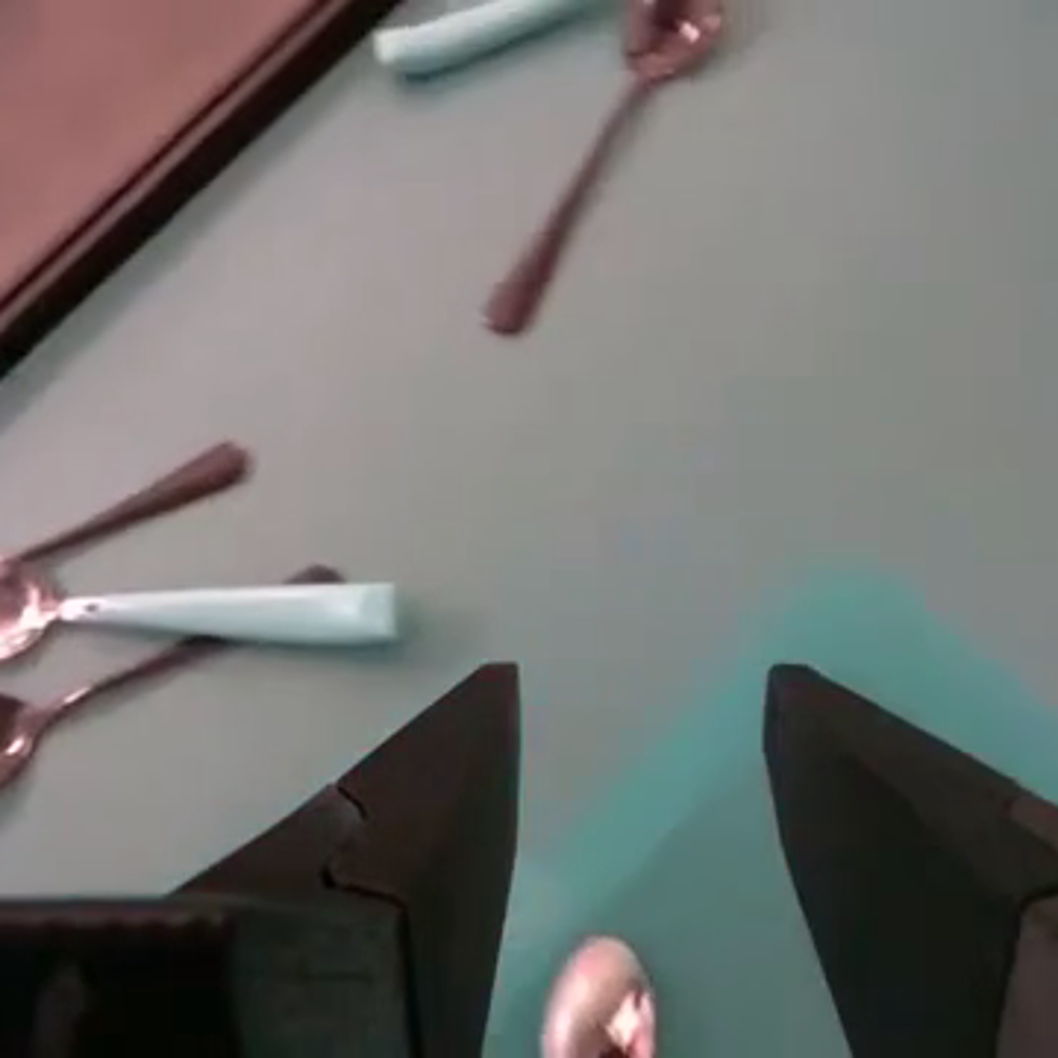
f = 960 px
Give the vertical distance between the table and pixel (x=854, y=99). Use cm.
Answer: 0 centimeters
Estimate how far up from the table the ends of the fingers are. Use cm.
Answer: 17 centimeters
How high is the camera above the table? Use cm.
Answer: 28 centimeters
